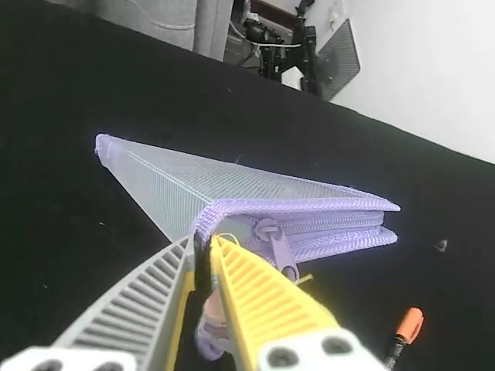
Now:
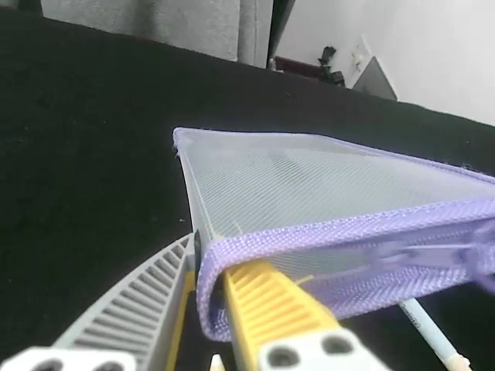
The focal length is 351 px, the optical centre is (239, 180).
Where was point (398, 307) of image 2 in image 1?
hidden
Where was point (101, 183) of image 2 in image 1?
[27, 182]
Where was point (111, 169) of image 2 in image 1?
[39, 167]
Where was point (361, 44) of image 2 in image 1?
[339, 2]
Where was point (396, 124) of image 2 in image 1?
[328, 129]
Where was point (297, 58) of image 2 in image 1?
[272, 6]
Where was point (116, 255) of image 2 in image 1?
[37, 256]
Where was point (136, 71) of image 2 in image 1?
[74, 53]
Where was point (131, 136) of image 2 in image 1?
[62, 131]
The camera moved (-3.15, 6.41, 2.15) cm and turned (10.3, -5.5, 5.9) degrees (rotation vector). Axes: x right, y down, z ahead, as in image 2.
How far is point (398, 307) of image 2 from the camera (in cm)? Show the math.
Same point in image 1: hidden, so can't triangulate
Estimated depth ≈ 25.4 cm
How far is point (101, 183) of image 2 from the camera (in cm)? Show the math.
Same point in image 1: (27, 182)
Lens distortion: small
Corrected for the turn = (27, 182) rotated by (-10.3, 5.5, -5.9) degrees = (71, 264)
Disparity in y = 264 - 183 = 81 px
Pixels from centre = 264 - 180 = 84 px
Depth = (focal length * move down - pixels from centre * move ahead) / disparity = (351 * 6.41 - 84 * 2.15) / 81 = (2249.91 - 180.6) / 81 = 2069.31 / 81 = 25.5 cm
